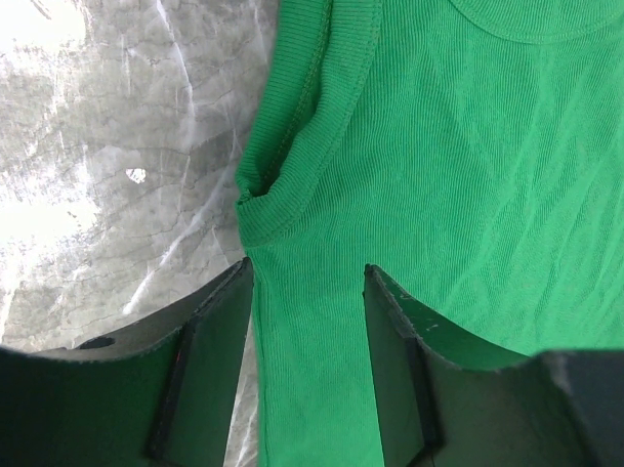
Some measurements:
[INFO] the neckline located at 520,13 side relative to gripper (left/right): Right.
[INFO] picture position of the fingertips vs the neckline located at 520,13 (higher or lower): Lower.
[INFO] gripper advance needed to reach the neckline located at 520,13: 12.7 cm.
